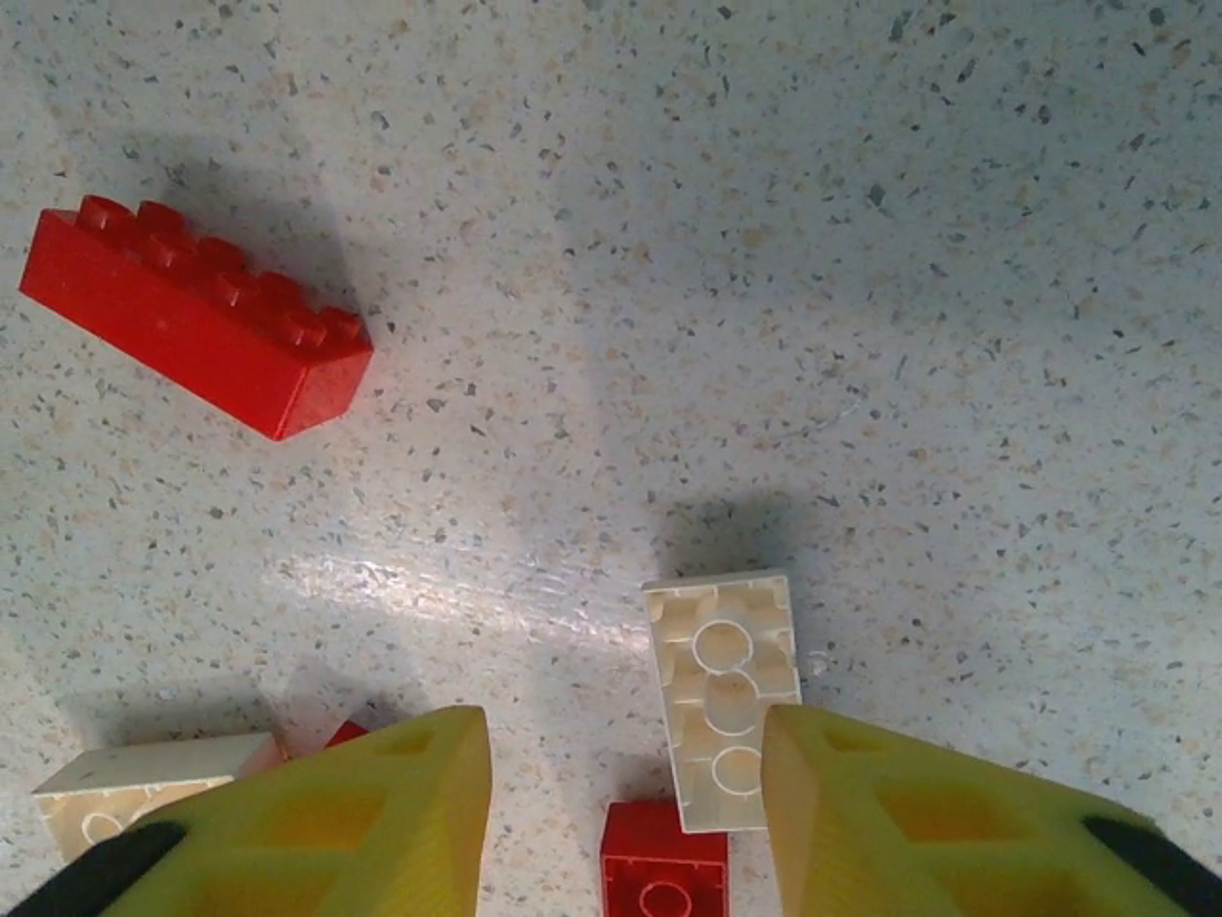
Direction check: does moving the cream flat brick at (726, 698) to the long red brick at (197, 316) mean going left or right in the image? Left.
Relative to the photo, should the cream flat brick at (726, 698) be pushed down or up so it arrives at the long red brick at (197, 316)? Up.
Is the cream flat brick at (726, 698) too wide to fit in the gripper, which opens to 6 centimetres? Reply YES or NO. NO.
